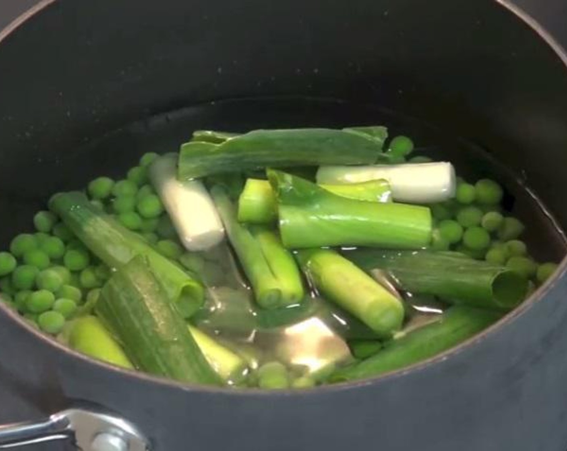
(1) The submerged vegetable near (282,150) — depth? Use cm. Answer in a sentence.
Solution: The estimated depth of the submerged vegetable near (282,150) from the camera is 60.0 centimeters.
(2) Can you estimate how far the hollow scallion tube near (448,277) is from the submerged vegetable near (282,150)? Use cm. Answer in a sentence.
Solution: The segment joining the submerged vegetable near (282,150) and the hollow scallion tube near (448,277) has a length of 7.7 centimeters.
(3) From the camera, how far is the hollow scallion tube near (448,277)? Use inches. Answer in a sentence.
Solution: The distance between the lens and the hollow scallion tube near (448,277) is 22.4 inches.
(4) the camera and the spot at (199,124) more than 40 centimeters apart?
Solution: Yes.
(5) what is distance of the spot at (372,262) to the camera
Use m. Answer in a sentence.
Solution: The spot at (372,262) is at a depth of 0.586 meters.
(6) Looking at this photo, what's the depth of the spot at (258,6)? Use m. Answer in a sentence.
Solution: The camera sees the spot at (258,6) at a depth of 0.629 meters.
